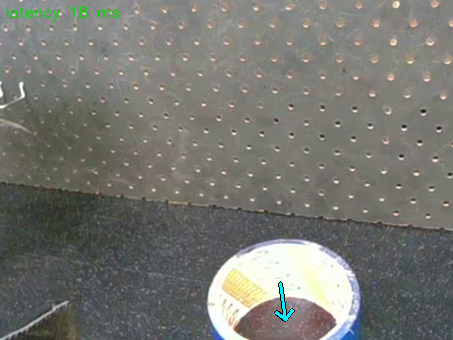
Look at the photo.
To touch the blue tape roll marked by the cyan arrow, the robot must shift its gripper 0.6 cm to the right, 15.3 cm down and 13.8 cm forward.
